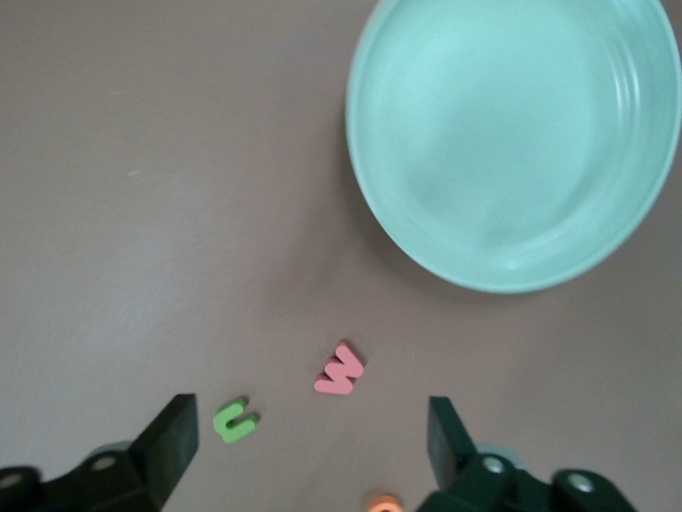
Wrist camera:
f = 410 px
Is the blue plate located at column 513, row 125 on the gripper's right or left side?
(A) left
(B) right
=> B
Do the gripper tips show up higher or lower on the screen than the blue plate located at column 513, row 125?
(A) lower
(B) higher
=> A
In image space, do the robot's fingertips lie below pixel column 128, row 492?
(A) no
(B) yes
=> A
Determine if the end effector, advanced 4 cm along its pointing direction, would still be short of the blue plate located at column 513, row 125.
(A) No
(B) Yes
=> B
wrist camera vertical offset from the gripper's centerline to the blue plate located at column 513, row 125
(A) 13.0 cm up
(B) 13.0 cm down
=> A
